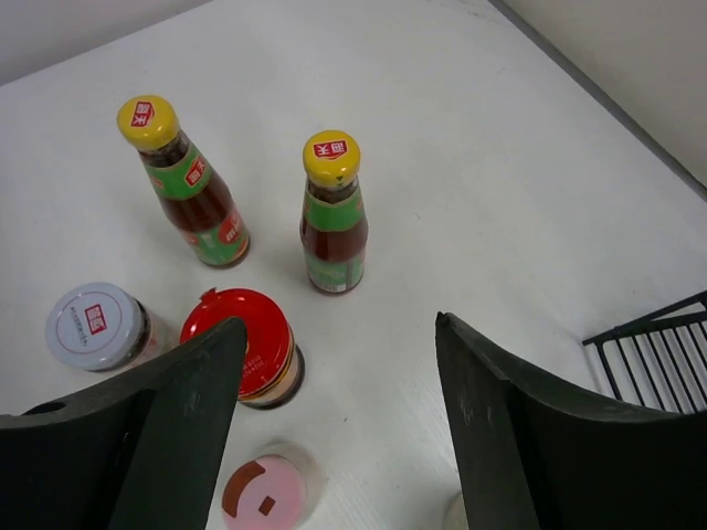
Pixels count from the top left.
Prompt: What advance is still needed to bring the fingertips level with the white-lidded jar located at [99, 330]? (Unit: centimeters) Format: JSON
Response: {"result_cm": 7.8}

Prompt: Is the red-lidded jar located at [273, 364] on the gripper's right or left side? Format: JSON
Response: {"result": "left"}

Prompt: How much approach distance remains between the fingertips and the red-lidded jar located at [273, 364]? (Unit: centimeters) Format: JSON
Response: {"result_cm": 4.1}

